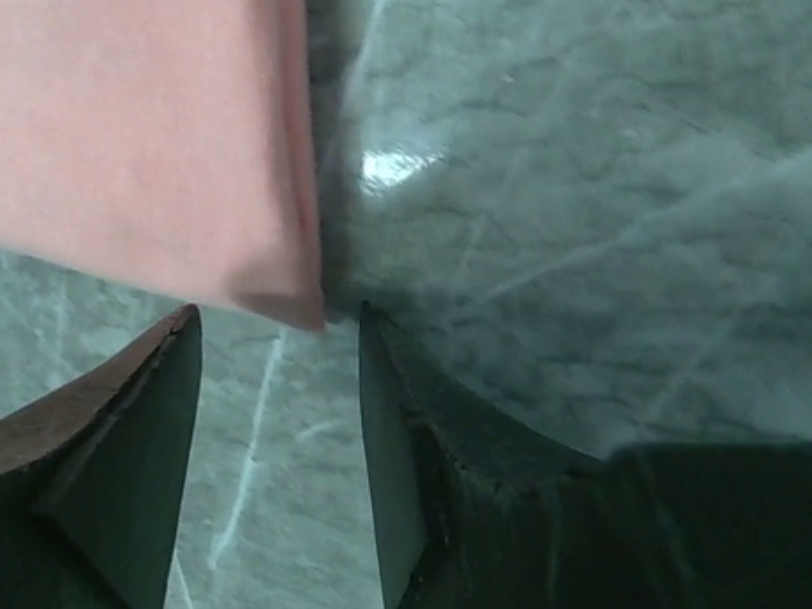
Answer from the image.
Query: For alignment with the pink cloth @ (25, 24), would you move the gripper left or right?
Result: left
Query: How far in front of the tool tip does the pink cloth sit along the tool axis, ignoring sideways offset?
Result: 5.7cm
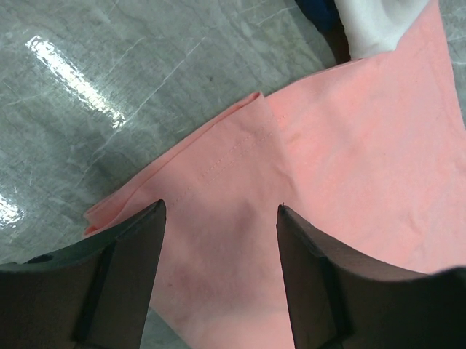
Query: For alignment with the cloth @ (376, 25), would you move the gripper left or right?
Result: right
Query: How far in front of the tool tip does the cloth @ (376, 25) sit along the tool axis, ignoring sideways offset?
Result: 9.5cm
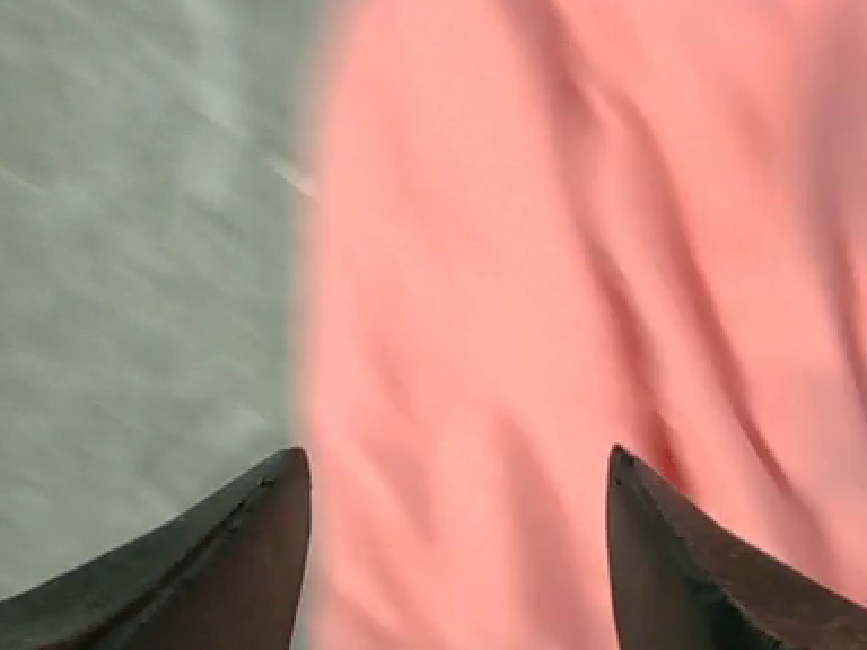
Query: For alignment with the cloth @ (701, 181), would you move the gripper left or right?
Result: right
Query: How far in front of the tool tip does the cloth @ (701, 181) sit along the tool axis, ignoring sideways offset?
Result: 12.4cm
